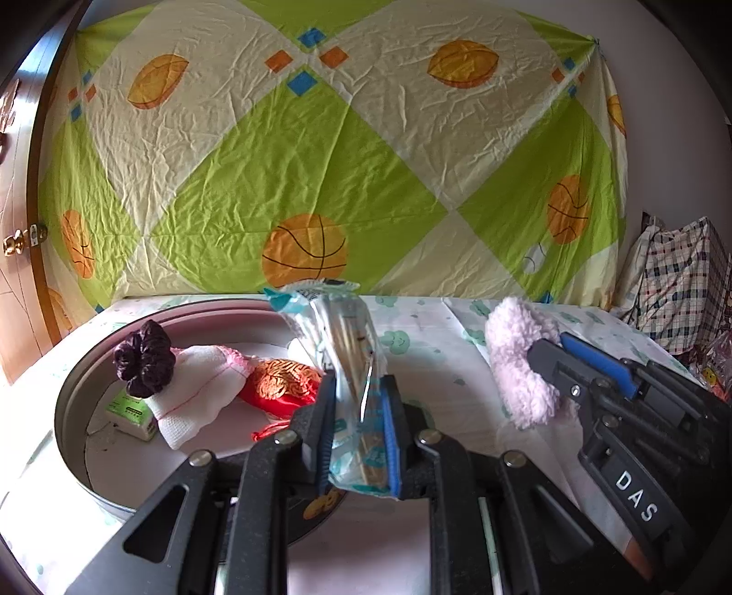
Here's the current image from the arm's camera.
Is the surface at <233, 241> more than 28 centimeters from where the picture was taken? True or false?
True.

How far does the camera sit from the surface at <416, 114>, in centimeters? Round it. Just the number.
36

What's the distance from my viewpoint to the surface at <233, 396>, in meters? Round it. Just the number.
0.20

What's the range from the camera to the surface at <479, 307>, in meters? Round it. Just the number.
0.48

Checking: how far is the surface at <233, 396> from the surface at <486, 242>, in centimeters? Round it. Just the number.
49

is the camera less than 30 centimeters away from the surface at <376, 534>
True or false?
True.

